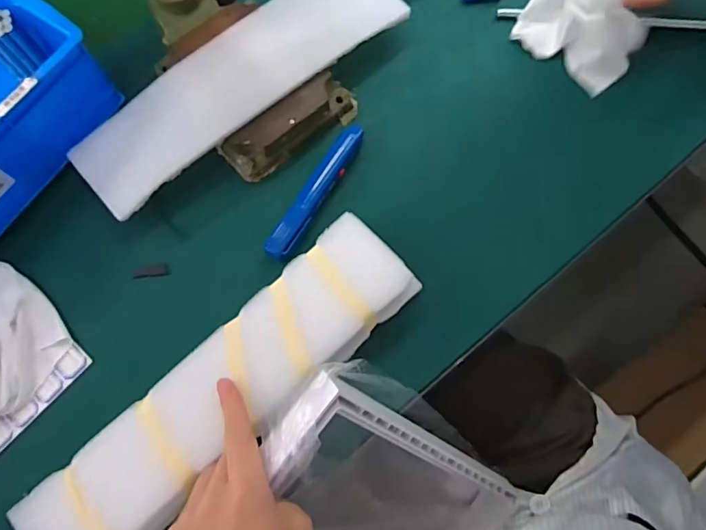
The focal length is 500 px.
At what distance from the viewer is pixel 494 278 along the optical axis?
1.465 feet

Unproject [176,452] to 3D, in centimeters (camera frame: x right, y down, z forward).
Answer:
(-12.6, 13.4, 35.6)

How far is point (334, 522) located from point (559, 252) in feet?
0.98

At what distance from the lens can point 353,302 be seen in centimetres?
39.1

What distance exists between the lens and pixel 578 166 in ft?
1.52

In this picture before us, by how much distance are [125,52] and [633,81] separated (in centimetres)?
76.9

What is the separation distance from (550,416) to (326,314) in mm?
281

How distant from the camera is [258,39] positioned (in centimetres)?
42.7

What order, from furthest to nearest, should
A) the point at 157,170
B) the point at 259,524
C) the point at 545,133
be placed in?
the point at 545,133 > the point at 157,170 > the point at 259,524

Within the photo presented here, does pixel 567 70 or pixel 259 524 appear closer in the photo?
pixel 259 524

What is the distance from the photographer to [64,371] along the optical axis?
415 millimetres

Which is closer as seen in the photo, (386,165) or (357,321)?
(357,321)

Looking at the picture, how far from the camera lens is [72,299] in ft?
1.40

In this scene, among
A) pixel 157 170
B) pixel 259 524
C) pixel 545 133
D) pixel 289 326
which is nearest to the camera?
pixel 259 524

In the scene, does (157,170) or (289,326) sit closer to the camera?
(289,326)

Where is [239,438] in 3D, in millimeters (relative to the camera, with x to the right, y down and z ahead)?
(-76, 116, 335)

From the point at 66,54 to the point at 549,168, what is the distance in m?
0.42

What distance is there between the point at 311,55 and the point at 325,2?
5.3 cm

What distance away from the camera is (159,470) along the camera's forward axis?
1.152 ft

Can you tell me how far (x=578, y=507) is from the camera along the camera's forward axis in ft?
1.59

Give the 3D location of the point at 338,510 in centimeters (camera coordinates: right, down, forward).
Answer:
(-1.2, 19.6, 39.9)

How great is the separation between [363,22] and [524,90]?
166 millimetres

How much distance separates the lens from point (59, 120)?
427 mm
